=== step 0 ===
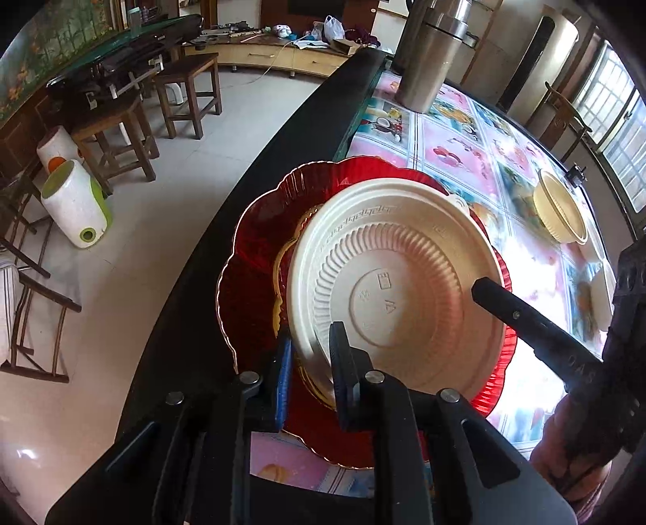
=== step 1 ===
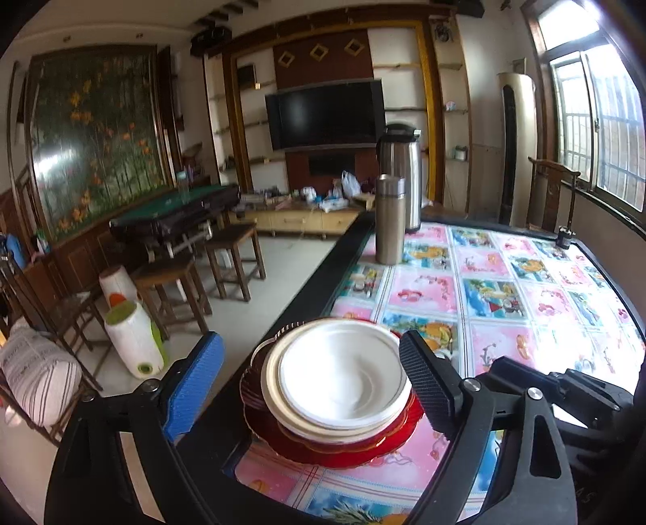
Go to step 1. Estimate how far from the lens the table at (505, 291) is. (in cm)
Around 37.5 centimeters.
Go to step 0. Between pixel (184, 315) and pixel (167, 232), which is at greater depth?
Pixel (167, 232).
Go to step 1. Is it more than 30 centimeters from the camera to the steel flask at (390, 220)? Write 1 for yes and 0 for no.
1
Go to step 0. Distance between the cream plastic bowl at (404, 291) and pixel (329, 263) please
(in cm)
Around 5.5 centimeters.
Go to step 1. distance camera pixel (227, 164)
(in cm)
Around 283.4 centimeters.
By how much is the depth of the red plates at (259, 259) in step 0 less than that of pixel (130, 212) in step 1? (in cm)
150.0 centimeters.
